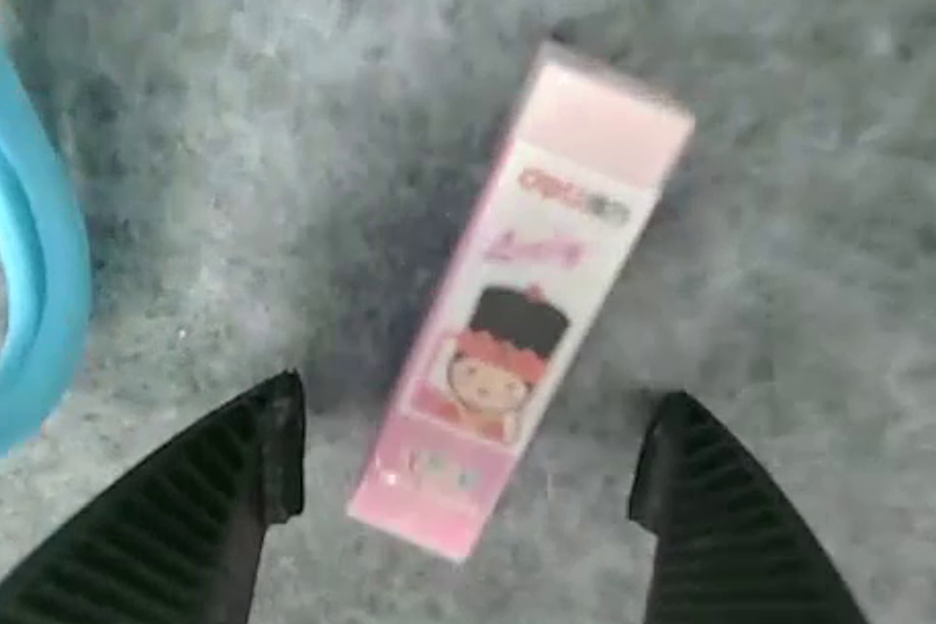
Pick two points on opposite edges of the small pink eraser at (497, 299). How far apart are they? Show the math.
Actual size ≈ 1.7 cm
Edges: (443, 276), (582, 336)
Apparent size = √((582 - 443)² + (336 - 276)²) = 151 px
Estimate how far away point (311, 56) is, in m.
0.106
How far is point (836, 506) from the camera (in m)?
0.130
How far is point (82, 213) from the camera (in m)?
0.116
